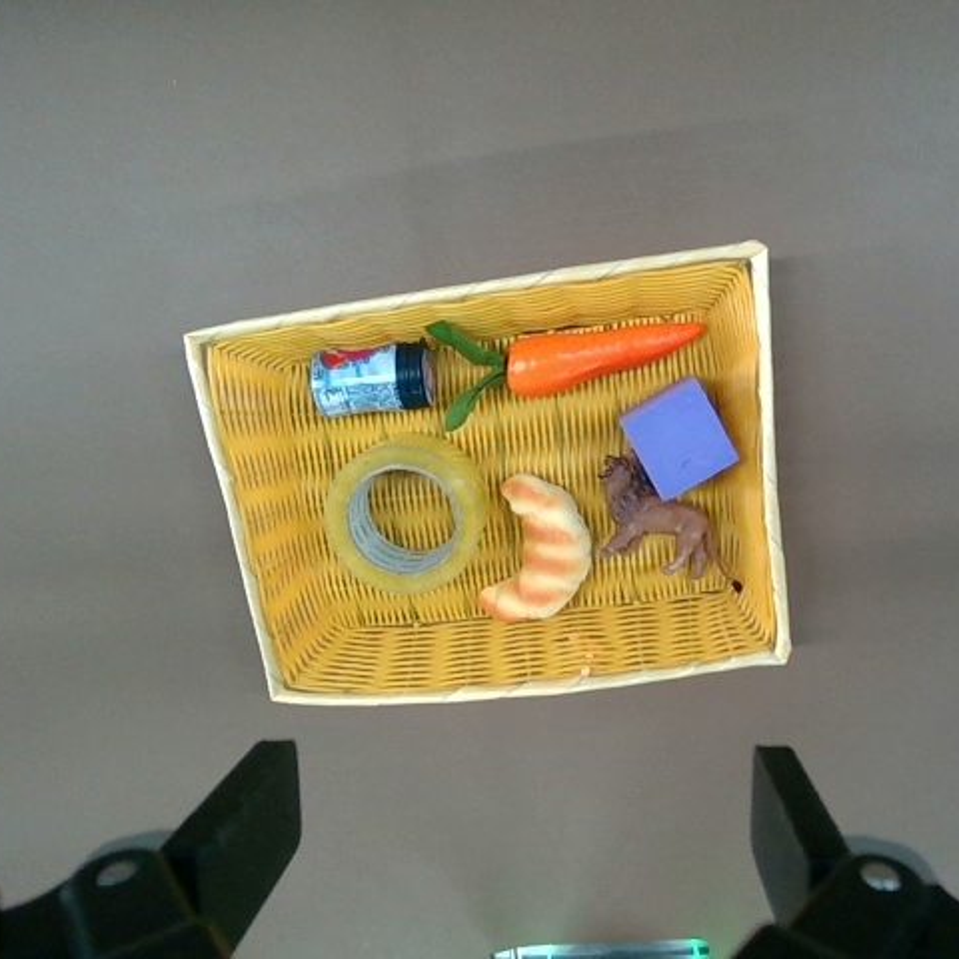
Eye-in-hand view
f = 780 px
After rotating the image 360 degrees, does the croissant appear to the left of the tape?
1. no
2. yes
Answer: 1. no
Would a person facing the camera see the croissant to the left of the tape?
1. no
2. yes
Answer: 2. yes
